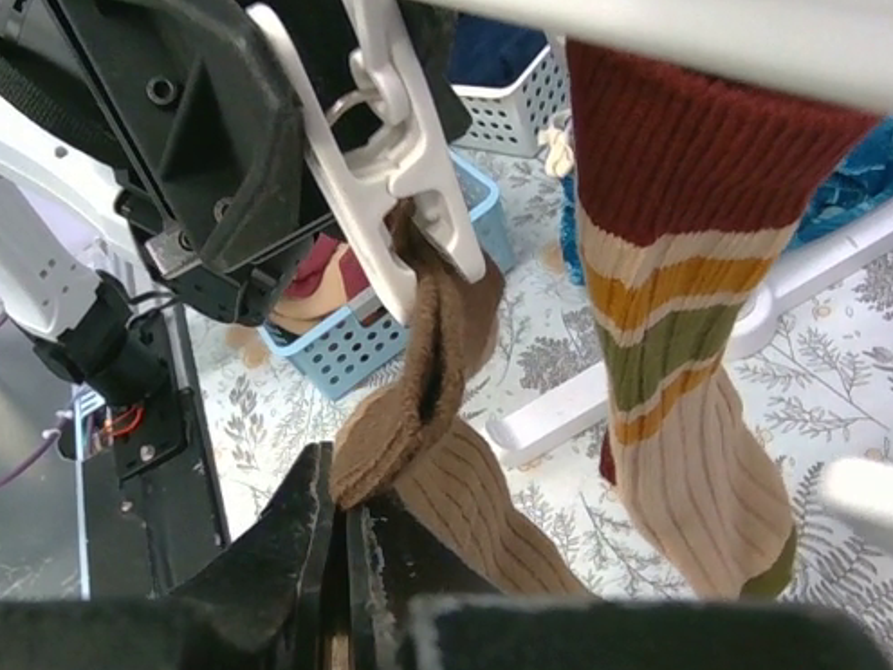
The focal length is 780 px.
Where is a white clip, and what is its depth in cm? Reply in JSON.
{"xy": [395, 167], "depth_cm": 12.0}
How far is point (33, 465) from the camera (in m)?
0.764
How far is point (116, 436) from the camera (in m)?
0.726
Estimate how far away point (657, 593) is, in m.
0.449
